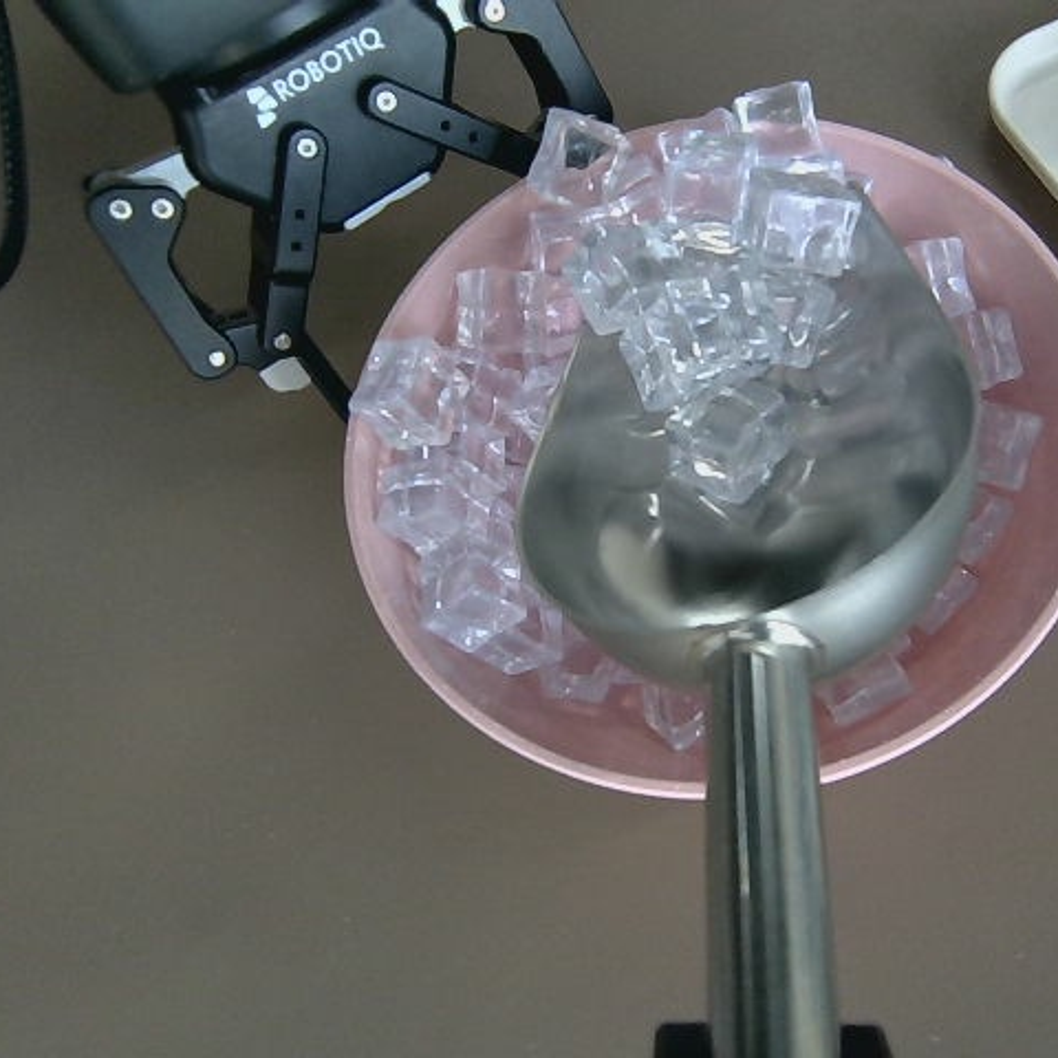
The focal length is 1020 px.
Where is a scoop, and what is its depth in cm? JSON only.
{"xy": [750, 607], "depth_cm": 14.3}
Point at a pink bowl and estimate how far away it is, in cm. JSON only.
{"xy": [926, 199], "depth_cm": 29.0}
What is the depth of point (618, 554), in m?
0.159
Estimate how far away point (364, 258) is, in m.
0.420
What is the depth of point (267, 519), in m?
0.377
